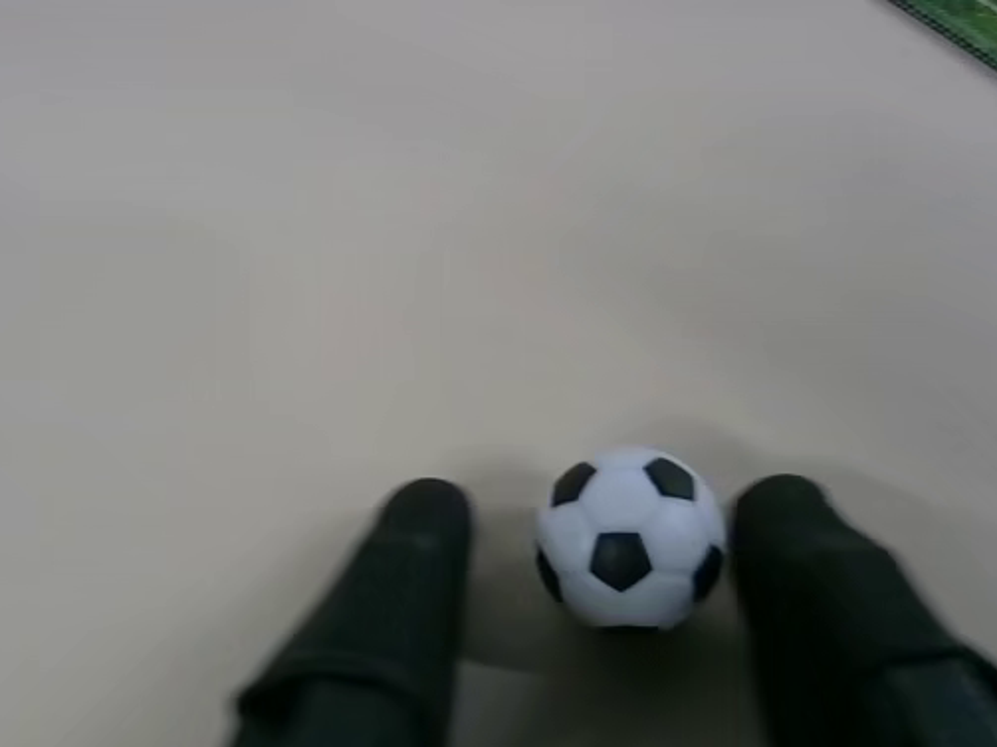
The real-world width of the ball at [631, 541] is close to 2 centimeters.
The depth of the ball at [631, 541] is 9 centimeters.
